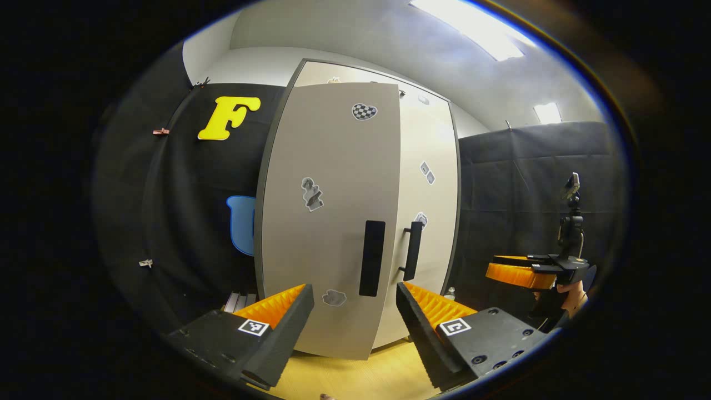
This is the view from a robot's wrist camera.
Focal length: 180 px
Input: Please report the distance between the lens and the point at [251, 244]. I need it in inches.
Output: That's 28.9 inches.
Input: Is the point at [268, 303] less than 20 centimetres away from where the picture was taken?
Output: yep
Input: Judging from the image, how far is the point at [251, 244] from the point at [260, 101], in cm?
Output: It comes to 86.4 centimetres.
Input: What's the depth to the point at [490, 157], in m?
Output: 1.045 metres.
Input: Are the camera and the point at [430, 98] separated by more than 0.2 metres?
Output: yep
